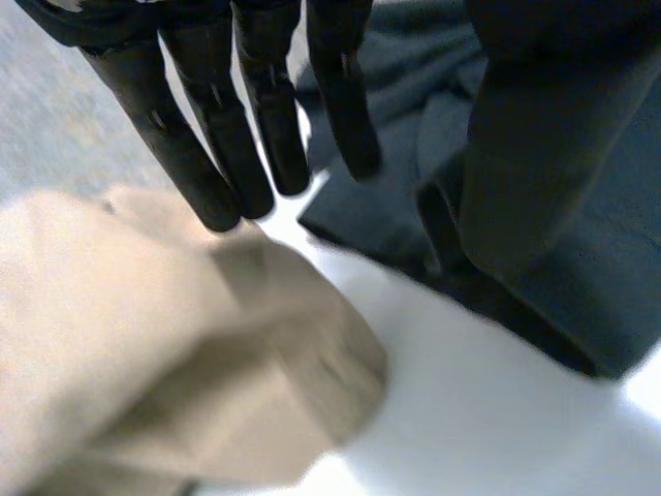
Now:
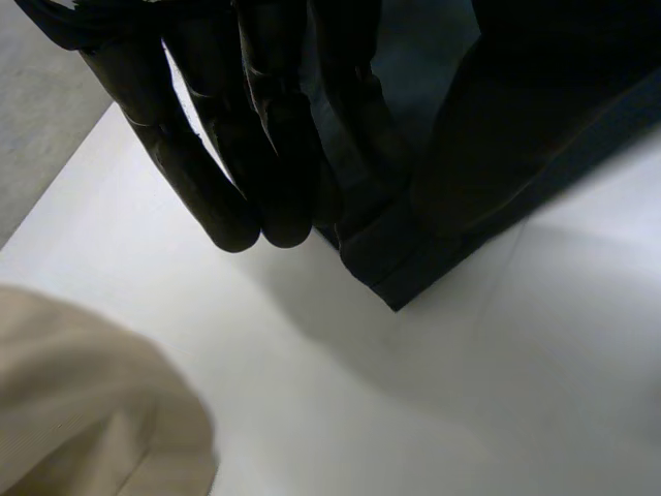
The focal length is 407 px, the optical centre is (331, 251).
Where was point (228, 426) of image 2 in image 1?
[403, 364]
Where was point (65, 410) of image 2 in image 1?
[300, 286]
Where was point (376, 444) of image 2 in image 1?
[575, 417]
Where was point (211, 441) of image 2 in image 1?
[384, 371]
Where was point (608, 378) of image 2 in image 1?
out of view
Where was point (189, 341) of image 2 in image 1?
[372, 288]
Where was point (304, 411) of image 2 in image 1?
[491, 369]
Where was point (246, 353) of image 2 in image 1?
[432, 308]
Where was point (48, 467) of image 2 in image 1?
[277, 324]
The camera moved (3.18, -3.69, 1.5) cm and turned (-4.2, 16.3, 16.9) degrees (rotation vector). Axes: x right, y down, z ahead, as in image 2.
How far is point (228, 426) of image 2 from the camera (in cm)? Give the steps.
Match in image 1: (403, 364)
Lens distortion: small
With the camera's turn undone = (403, 364) rotated by (4.2, -16.3, -16.9) degrees = (312, 323)
Shift in y = 323 - 426 = -103 px
Pixels from centre = 323 - 251 = 72 px
Depth = (focal length * move down - pixels from centre * move ahead) / shift = (407 * (-3.69) - 72 * 1.5) / (-103) = (-1501.83 - 108) / (-103) = -1609.83 / (-103) = 15.6 cm
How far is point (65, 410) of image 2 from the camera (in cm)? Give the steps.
Match in image 1: (300, 286)
Lens distortion: small
With the camera's turn undone = (300, 286) rotated by (4.2, -16.3, -16.9) degrees = (188, 283)
Shift in y = 283 - 410 = -127 px
Pixels from centre = 283 - 251 = 32 px
Depth = (focal length * move down - pixels from centre * move ahead) / shift = (407 * (-3.69) - 32 * 1.5) / (-127) = (-1501.83 - 48) / (-127) = -1549.83 / (-127) = 12.2 cm
